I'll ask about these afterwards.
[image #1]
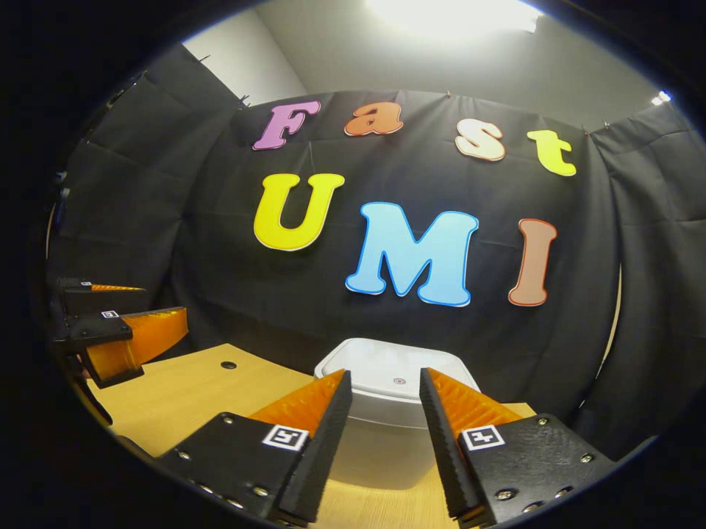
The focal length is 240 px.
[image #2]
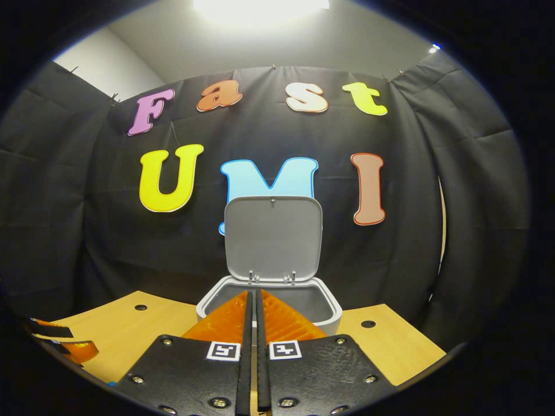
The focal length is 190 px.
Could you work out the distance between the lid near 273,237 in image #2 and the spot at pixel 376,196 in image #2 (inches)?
19.2in
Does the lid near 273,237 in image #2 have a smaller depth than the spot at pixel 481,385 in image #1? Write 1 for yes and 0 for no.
1
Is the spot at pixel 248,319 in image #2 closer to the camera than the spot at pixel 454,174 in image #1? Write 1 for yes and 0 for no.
1
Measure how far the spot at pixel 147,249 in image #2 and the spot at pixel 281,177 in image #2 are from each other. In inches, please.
24.2in
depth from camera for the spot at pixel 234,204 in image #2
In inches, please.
13.4in
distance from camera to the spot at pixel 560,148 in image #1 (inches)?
20.6in
